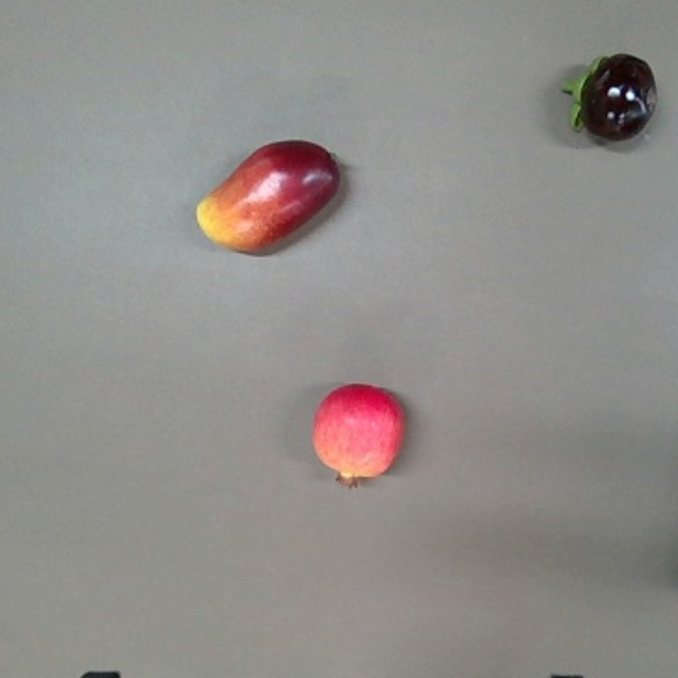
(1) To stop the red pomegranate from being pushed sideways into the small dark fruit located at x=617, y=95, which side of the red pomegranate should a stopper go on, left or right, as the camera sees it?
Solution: right
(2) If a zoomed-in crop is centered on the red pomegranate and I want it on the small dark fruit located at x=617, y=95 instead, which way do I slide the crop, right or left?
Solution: right
